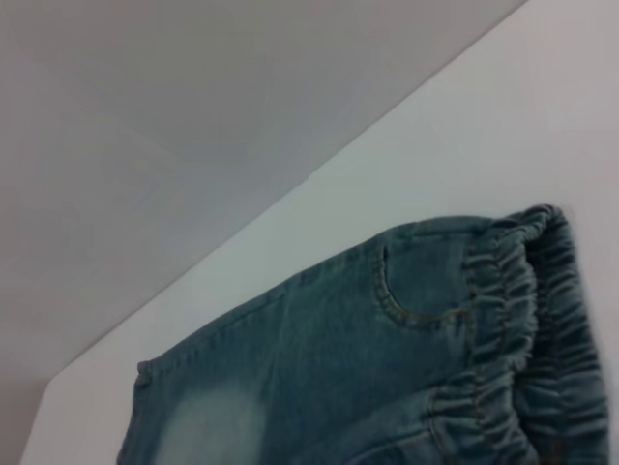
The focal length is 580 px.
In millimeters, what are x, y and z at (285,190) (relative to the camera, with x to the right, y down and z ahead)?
(-30, -43, 558)

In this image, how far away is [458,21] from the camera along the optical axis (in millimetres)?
419

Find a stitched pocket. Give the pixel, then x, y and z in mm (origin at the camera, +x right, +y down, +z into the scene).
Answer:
(416,292), at (59, 34, 348)

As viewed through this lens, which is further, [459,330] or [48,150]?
[48,150]

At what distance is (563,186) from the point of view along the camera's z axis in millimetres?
313

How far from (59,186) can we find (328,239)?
26.1 centimetres

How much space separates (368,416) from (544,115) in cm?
20.0

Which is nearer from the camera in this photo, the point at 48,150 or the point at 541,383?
the point at 541,383

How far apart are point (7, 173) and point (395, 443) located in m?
0.431

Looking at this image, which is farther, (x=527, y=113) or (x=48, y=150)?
(x=48, y=150)

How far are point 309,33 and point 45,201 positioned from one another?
0.311 meters

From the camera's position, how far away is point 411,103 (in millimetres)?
465

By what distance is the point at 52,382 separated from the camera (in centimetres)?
90.1

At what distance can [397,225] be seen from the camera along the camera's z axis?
396 millimetres

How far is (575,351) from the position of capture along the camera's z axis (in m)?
0.261

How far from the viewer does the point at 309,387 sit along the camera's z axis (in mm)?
392

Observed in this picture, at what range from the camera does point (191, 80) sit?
1.467ft

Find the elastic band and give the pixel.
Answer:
[522,321]

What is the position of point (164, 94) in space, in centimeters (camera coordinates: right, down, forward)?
(-11.8, -10.9, 45.7)
